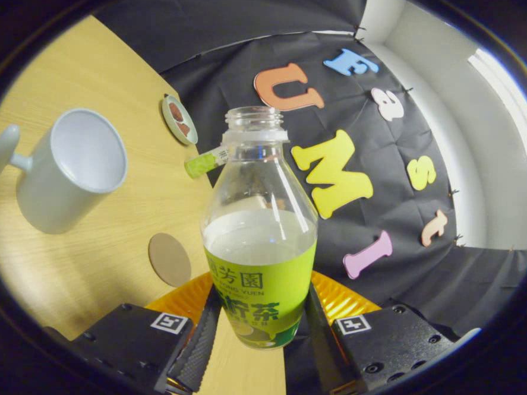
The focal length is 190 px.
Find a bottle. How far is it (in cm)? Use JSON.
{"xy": [260, 227], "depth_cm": 8.5}
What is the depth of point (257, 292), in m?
0.087
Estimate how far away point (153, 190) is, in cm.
31.8
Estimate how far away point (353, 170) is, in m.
0.770
